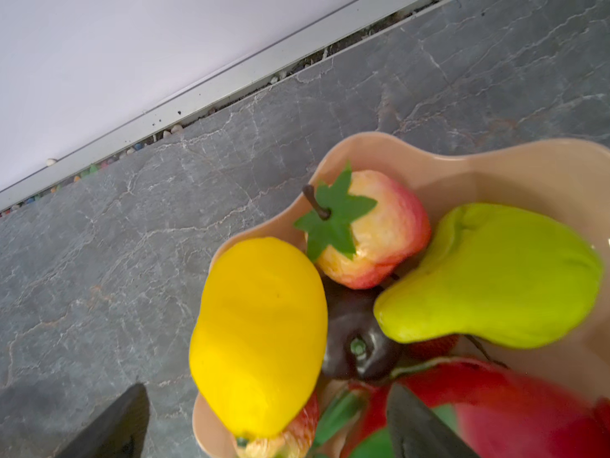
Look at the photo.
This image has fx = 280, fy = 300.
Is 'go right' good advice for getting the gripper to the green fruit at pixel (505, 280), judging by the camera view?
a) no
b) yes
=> b)
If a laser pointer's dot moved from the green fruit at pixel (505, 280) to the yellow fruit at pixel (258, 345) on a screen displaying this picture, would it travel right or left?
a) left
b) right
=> a)
